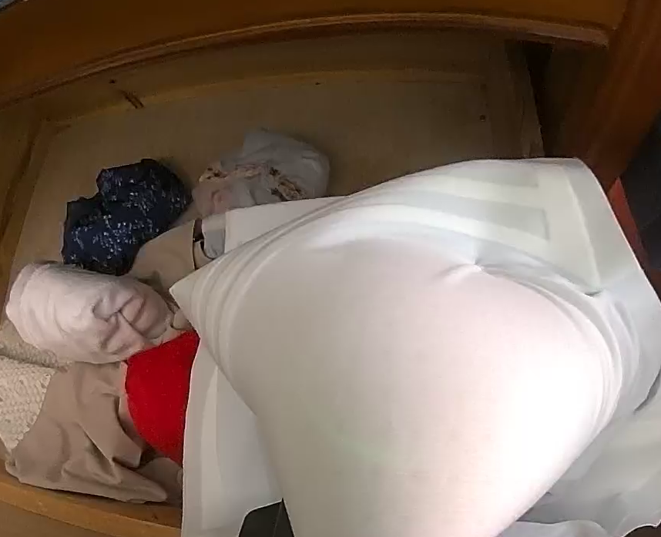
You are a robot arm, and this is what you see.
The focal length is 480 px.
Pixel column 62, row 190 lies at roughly 14 inches from the camera.
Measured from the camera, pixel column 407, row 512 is 3 inches away.
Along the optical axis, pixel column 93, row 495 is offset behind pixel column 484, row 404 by 4 inches.
